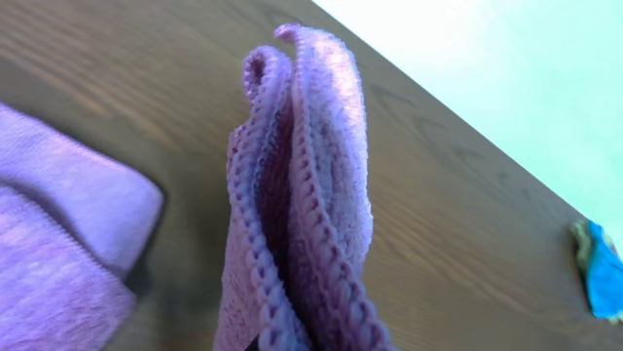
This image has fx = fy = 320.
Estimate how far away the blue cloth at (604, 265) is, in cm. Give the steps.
Real size ≈ 16.9 cm
Edges: (604, 237), (604, 318)
Apparent size = 318 - 237 = 81 px
Distance from the camera = focal length · real size / apparent size = 320 · 16.9 / 81 = 66.8 cm
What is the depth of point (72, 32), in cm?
26.2
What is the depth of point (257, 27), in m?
0.398
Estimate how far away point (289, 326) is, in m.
0.064
